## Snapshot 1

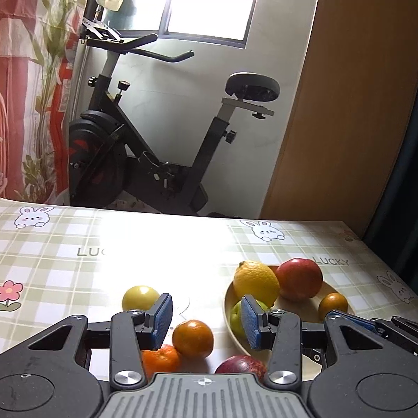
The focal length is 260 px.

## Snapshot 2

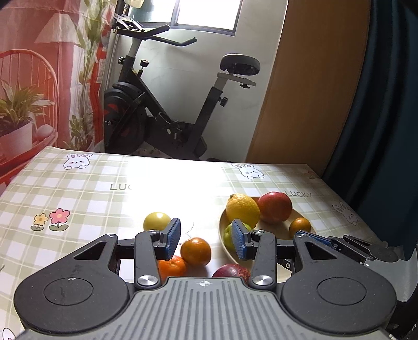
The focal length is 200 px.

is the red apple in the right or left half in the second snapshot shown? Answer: Right.
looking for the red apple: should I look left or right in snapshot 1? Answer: Right.
